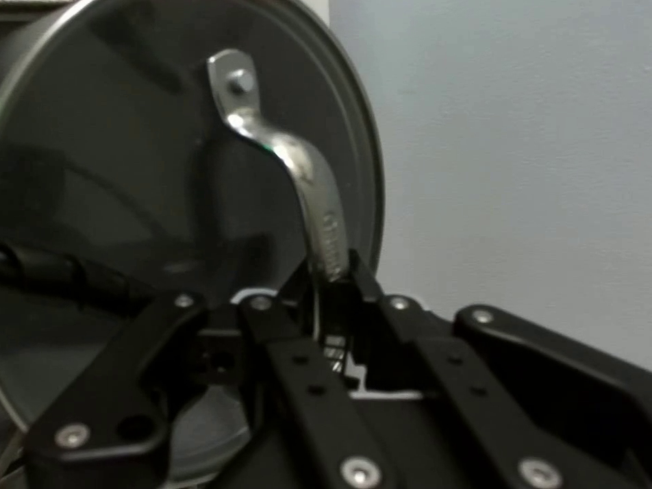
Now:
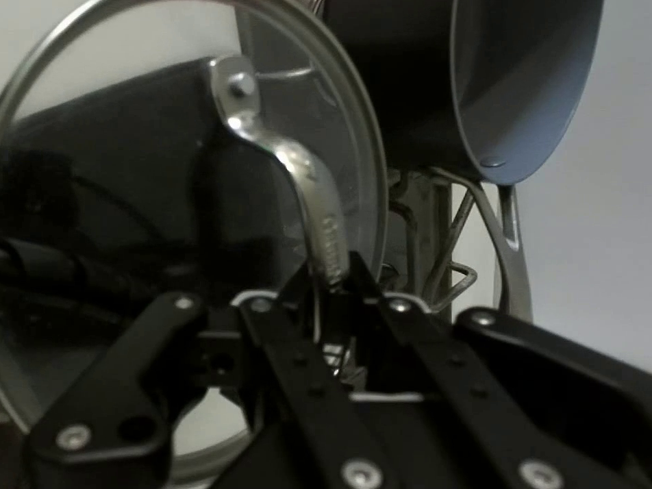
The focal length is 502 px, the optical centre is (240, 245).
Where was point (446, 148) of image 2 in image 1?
hidden
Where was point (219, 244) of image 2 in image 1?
moved
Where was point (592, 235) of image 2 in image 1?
hidden
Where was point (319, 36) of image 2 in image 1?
moved
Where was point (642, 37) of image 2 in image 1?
[477, 205]
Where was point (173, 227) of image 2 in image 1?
moved
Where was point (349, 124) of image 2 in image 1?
moved
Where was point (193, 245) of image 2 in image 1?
moved
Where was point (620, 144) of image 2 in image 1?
hidden
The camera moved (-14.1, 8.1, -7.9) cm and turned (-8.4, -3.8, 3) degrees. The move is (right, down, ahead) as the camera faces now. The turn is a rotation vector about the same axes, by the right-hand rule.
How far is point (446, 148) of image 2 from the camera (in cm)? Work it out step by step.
Same point in image 1: hidden, so can't triangulate
Estimated depth: about 24.0 cm
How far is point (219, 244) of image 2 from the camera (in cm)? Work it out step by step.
Same point in image 1: it moved, so can't triangulate
Estimated depth: about 18.6 cm
